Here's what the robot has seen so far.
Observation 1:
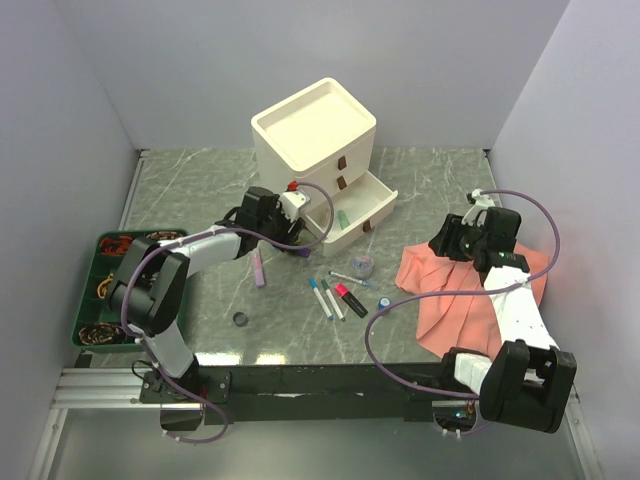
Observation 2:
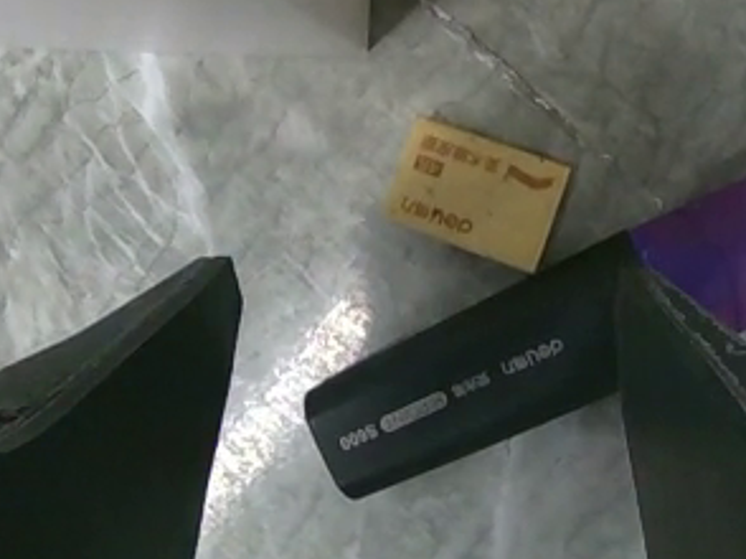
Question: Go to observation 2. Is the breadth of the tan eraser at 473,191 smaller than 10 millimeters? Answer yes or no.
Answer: no

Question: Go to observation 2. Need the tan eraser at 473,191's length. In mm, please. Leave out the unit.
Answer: 32

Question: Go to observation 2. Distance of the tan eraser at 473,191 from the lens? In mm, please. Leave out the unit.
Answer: 193

